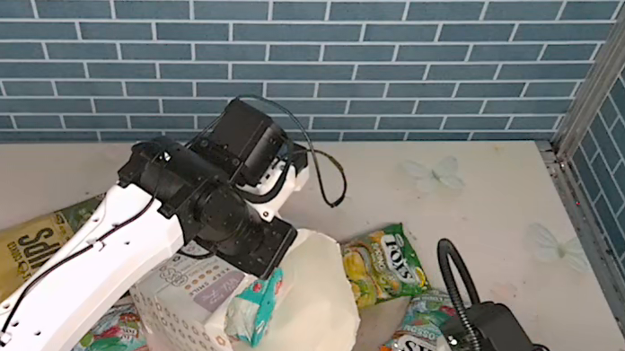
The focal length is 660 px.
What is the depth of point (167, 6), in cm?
104.6
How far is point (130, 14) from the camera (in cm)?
105.7
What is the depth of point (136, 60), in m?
1.131
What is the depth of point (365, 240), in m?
1.051
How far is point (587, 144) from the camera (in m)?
1.216
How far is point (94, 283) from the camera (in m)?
0.495
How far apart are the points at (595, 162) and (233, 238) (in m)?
0.868
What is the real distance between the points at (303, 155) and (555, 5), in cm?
61.3
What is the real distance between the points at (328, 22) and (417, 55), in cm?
17.2
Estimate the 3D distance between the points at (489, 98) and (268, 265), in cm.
72.6
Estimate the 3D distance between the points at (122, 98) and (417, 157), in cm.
55.3
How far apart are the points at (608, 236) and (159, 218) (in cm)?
96.9
